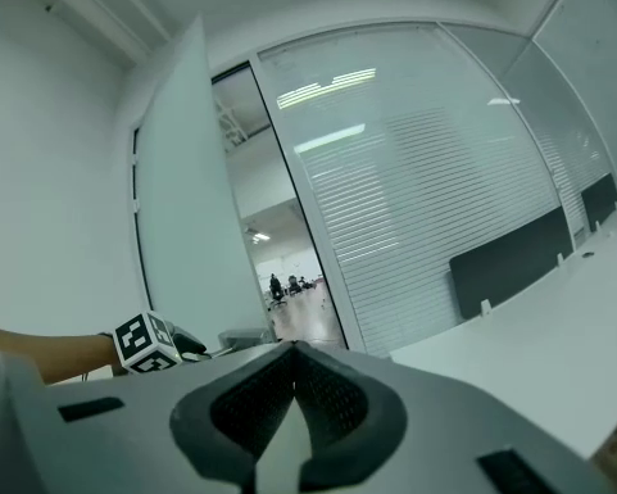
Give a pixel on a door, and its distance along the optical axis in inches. (176,209), 31.8 in
